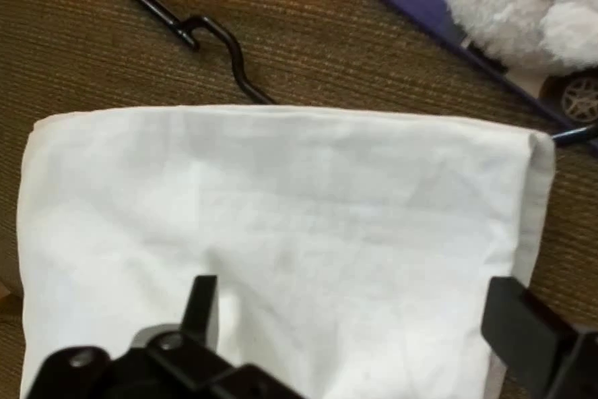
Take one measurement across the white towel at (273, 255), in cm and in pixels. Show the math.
Actual size ≈ 28.2 cm
Edges: (18, 248), (534, 263)
Apparent size = √((534 - 18)² + (263 - 248)²) = 516 px
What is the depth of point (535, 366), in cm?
13.1
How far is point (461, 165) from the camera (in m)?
0.202
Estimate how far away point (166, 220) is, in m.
0.276
